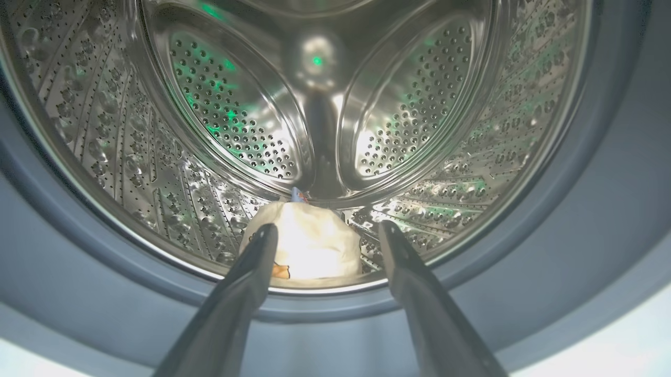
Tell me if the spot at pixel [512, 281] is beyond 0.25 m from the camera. no
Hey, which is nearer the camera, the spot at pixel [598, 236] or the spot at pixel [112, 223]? the spot at pixel [598, 236]
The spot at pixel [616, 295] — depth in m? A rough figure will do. 0.10 m
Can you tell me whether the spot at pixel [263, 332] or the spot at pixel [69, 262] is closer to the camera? the spot at pixel [69, 262]
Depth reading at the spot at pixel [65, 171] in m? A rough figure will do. 0.15 m
